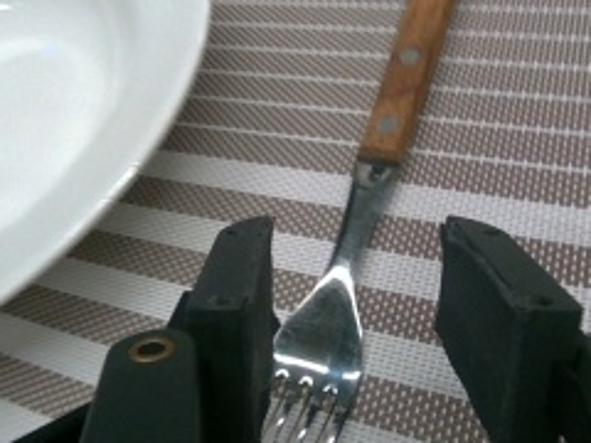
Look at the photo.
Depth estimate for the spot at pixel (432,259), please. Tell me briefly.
Around 13.7 centimetres.

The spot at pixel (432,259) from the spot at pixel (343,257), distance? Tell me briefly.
About 2.3 centimetres.

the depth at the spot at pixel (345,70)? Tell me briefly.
18.0 centimetres or so.

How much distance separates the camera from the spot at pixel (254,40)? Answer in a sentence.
I'd say 20.0 centimetres.

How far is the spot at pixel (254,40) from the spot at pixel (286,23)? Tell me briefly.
Roughly 1.4 centimetres.

